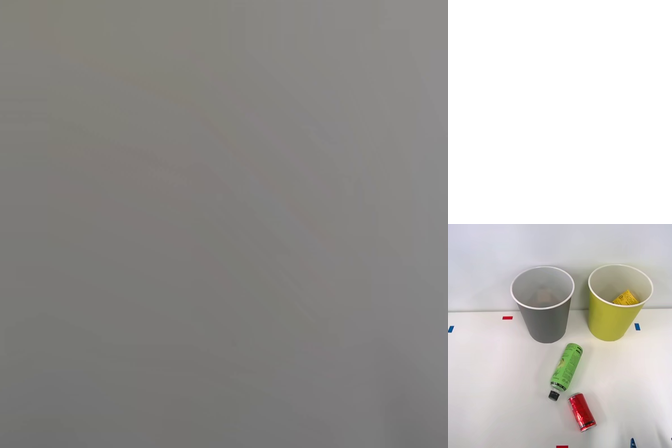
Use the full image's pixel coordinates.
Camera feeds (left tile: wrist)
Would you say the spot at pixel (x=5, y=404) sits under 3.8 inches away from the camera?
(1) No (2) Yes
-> 1
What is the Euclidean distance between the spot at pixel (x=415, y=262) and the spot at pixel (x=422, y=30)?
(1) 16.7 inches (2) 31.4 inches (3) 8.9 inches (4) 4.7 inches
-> 4
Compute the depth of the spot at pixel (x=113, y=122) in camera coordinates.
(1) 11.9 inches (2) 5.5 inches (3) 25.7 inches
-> 1
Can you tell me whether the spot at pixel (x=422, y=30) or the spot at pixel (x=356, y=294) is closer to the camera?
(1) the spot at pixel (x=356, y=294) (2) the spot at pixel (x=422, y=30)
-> 1
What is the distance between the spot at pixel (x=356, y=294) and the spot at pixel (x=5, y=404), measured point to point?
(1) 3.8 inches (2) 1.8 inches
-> 1
